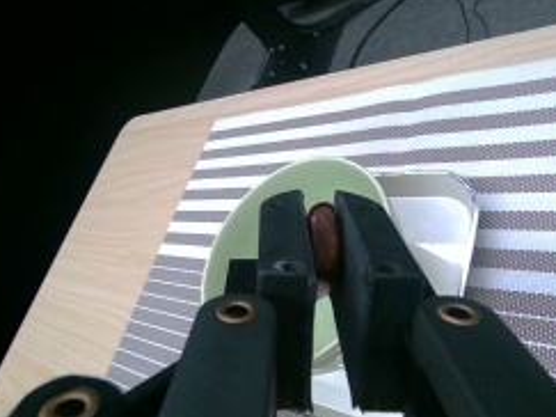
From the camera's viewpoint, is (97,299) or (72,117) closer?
(97,299)

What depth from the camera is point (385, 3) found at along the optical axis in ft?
5.116

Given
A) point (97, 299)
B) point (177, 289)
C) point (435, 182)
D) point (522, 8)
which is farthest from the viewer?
point (522, 8)

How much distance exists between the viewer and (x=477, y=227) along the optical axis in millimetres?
279

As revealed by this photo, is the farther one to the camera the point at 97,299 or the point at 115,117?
the point at 115,117

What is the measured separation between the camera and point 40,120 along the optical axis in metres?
1.164

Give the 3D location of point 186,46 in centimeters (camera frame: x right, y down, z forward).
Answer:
(-28.3, -49.9, 151.5)

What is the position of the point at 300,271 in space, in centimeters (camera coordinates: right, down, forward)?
(0.3, 1.0, 7.7)

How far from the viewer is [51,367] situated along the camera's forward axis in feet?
1.591

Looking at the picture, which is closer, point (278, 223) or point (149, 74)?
point (278, 223)

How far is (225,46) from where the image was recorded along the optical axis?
176.4cm

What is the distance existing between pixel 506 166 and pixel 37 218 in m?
1.116

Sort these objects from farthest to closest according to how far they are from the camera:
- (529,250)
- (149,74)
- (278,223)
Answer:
(149,74) → (529,250) → (278,223)

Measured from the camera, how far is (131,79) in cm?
136.1

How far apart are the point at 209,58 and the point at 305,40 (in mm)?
340

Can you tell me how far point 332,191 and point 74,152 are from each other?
1088 millimetres

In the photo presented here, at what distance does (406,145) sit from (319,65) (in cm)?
135.4

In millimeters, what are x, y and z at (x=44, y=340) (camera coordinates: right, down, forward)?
(-244, 138, 517)

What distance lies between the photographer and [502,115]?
0.305 metres

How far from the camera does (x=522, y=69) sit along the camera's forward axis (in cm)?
31.1

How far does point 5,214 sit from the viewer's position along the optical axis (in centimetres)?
110.7

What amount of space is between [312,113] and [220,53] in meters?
1.443

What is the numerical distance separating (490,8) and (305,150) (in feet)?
3.670
